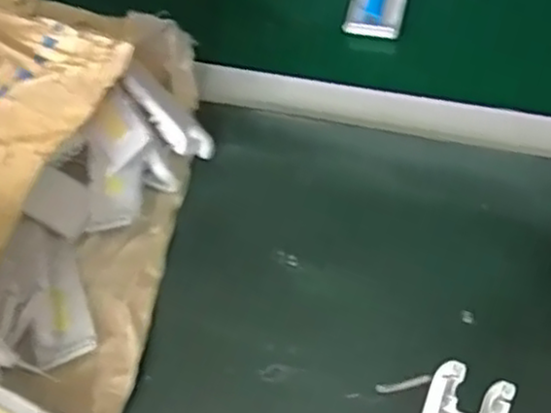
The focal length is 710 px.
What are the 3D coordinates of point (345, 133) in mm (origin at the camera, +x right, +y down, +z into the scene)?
(52, -52, 513)

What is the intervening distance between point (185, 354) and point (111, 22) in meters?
0.232

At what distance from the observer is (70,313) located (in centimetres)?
49.2

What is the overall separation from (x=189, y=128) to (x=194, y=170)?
30mm

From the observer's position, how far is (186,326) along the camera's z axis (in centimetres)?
47.6

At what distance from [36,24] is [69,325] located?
188 millimetres

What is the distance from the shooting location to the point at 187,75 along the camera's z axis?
0.542 metres

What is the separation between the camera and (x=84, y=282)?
50.6 cm

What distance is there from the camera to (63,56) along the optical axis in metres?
0.458

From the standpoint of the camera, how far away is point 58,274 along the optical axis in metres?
0.502

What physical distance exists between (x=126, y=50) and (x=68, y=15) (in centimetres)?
7.7

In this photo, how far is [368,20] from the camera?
558 mm

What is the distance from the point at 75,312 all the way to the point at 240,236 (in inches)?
4.65

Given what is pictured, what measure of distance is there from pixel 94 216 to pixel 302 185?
0.142m

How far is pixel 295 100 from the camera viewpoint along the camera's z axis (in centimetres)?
53.6

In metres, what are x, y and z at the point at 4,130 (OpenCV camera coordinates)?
(-0.157, -0.044, 0.458)

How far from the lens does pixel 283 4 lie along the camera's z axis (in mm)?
652

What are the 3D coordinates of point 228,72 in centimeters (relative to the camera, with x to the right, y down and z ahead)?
(-3.2, -10.0, 55.4)
